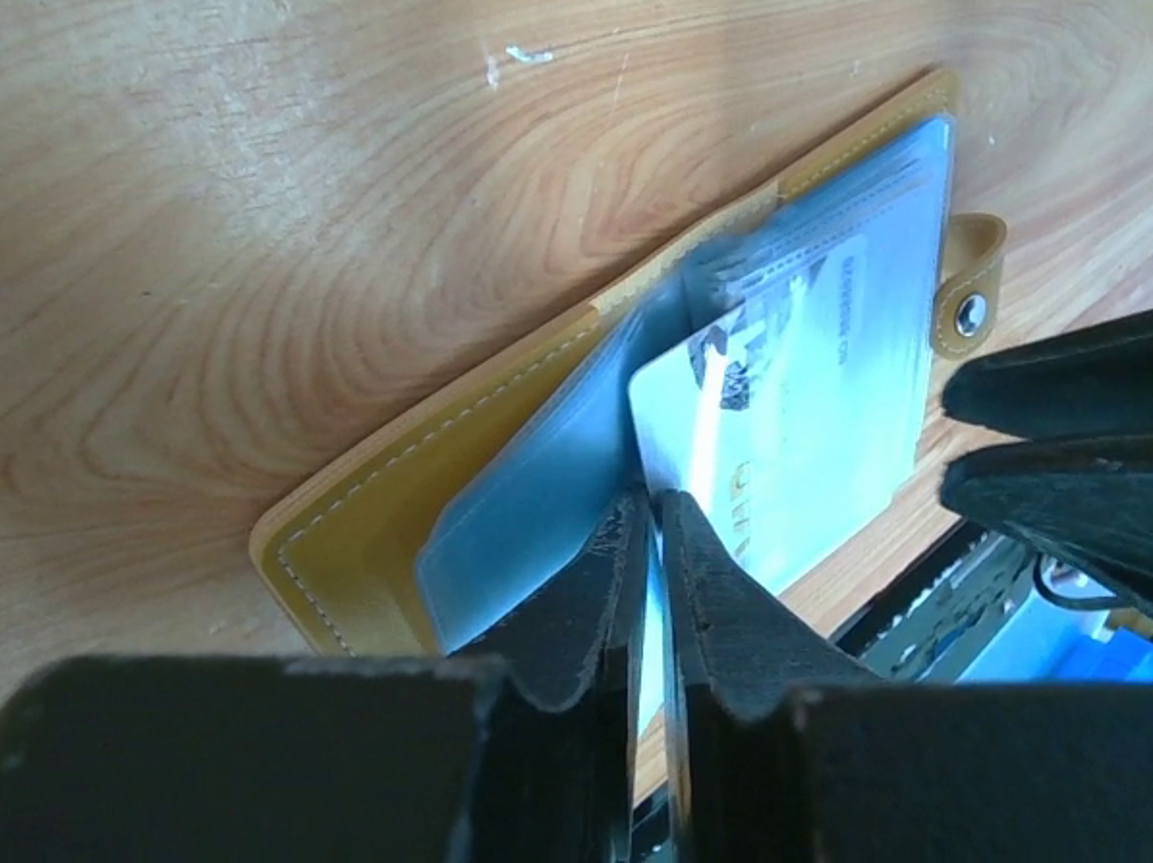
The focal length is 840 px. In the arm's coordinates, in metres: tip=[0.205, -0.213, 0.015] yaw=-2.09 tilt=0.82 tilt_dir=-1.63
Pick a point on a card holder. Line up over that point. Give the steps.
Card holder: at (337, 543)
Going straight down, the gripper lands at: (615, 479)
Error right in the picture ≈ -0.054 m
Error up in the picture ≈ 0.020 m (as if seen from straight overhead; perspective puts the point's pixel below the landing spot)
Picture right, in the arm's axes = (cos(yaw), sin(yaw)) = (cos(-2.09), sin(-2.09)) = (-0.496, -0.868)
Picture up, in the arm's axes = (-sin(yaw), cos(yaw)) = (0.868, -0.496)
Move = error right × picture right + error up × picture up = -0.054 × (-0.496, -0.868) + 0.020 × (0.868, -0.496) = (0.044, 0.037) m
New position = tip + move = (0.205, -0.213) + (0.044, 0.037) = (0.249, -0.176) m
Length of the move = √(0.044² + 0.037²) = 0.057 m
Lined up already (within 0.02 m)? 0.057 ≥ 0.02, so no
